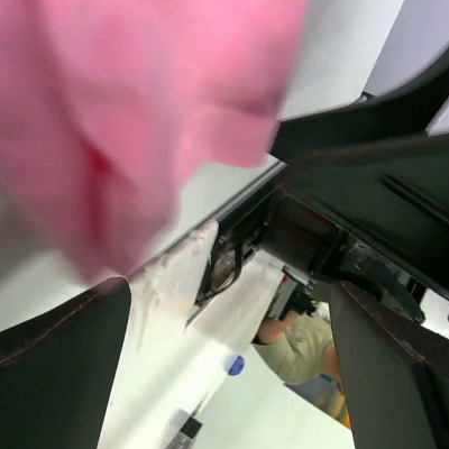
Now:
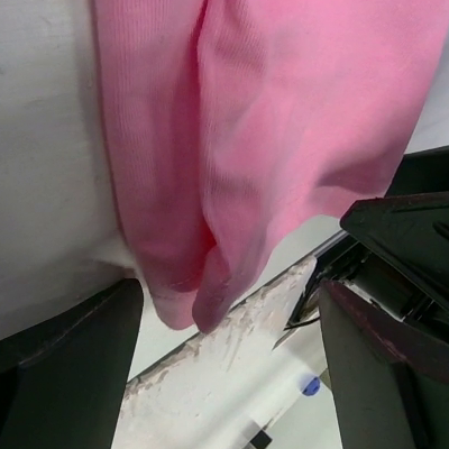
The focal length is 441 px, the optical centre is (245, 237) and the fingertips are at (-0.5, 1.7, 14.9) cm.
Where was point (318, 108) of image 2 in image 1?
[184, 31]
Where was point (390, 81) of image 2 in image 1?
[259, 5]
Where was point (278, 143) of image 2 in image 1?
[148, 53]
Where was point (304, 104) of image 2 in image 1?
[168, 21]
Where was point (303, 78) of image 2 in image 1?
out of view
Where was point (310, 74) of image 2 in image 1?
out of view
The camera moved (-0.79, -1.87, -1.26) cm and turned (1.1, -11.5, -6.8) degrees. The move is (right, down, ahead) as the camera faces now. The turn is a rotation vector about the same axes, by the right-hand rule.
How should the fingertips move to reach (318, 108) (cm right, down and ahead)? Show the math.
Same point in image 1: (184, 31)
Lens distortion: small
Without the rotation = (184, 31) rotated by (-1.1, 11.5, 6.8) degrees = (297, 41)
Shift in y = 41 - 108 = -67 px
Pixels from centre = 41 - 237 = -196 px
Depth = (focal length · move down - pixels from centre · move ahead) / shift = (441 · (-1.87) - (-196) · (-1.26)) / (-67) = (-824.67 - 246.96) / (-67) = -1071.63 / (-67) = 16.0 cm
Right of the camera = (x - centre x) · depth / focal length = (318 - 245) · 16.0 / 441 = 2.6 cm
Down from the camera = (y - centre y) · depth / focal length = (108 - 237) · 16.0 / 441 = -4.7 cm
Offset = (right, down, depth) - fingertips = (2.6, -4.7, 16.0) - (-0.5, 1.7, 14.9) = (3.1, -6.4, 1.1) cm
Between the fingers? no
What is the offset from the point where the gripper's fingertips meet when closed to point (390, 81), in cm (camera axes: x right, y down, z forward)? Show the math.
Same point in image 1: (259, 5)
Lens distortion: small
Without the rotation = (259, 5) rotated by (-1.1, 11.5, 6.8) degrees = (377, 17)
Shift in y = 17 - 81 = -64 px
Pixels from centre = 17 - 237 = -220 px
Depth = (focal length · move down - pixels from centre · move ahead) / shift = (441 · (-1.87) - (-220) · (-1.26)) / (-64) = (-824.67 - 277.2) / (-64) = -1101.87 / (-64) = 17.2 cm
Right of the camera = (x - centre x) · depth / focal length = (390 - 245) · 17.2 / 441 = 5.7 cm
Down from the camera = (y - centre y) · depth / focal length = (81 - 237) · 17.2 / 441 = -6.1 cm
Offset = (right, down, depth) - fingertips = (5.7, -6.1, 17.2) - (-0.5, 1.7, 14.9) = (6.2, -7.8, 2.3) cm
Between the fingers? no
